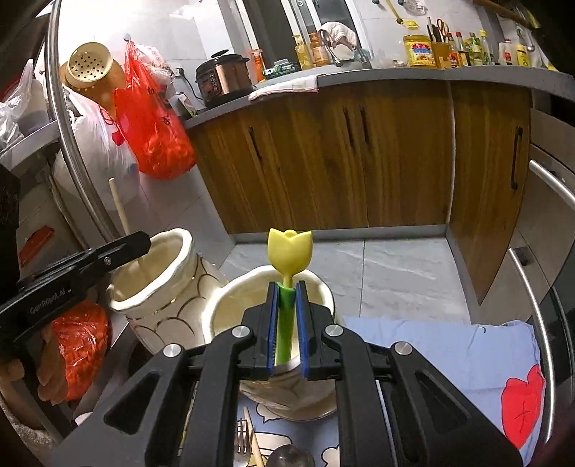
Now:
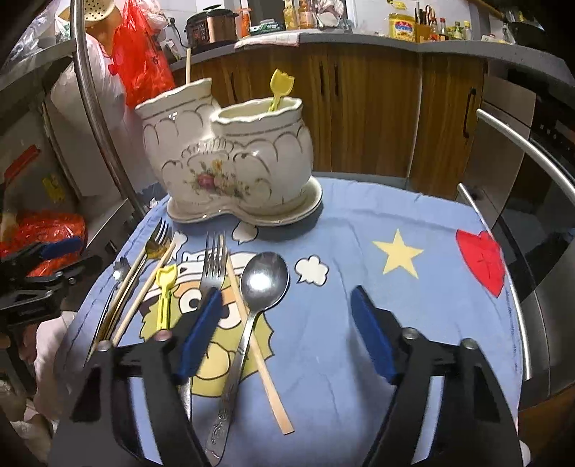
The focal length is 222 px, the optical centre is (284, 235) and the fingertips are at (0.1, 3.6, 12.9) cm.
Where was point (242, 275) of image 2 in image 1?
[267, 459]
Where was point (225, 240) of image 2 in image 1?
[249, 415]
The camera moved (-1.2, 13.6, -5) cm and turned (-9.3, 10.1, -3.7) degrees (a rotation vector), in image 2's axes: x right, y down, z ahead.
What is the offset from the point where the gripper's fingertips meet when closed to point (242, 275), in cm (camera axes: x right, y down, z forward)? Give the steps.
Same point in image 1: (267, 459)
Lens distortion: too large to triangulate
Depth by eye ≈ 18.4 cm
Right of the camera = (x - centre x) · depth / focal length = (242 - 284) · 18.4 / 222 = -3.5 cm
Down from the camera = (y - centre y) · depth / focal length = (275 - 235) · 18.4 / 222 = 3.3 cm
From the fingertips = (right, down, depth) - fingertips = (-3.5, 3.3, 18.4) - (0.1, 3.6, 12.9) = (-3.6, -0.3, 5.5) cm
Between the fingers? no
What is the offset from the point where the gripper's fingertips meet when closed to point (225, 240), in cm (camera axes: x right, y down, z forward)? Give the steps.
Same point in image 1: (249, 415)
Lens distortion: too large to triangulate
Depth by eye ≈ 22.4 cm
Right of the camera ≈ -6.2 cm
Down from the camera ≈ 0.5 cm
From the fingertips = (right, down, depth) - fingertips = (-6.2, 0.5, 22.4) - (0.1, 3.6, 12.9) = (-6.3, -3.1, 9.5) cm
Between the fingers? no
